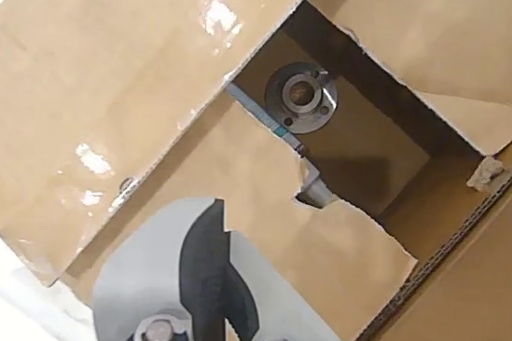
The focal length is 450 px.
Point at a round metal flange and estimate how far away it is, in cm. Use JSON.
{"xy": [298, 94], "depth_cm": 35.0}
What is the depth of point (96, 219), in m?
0.194
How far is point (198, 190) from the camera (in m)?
0.209
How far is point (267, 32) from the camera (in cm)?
18.9
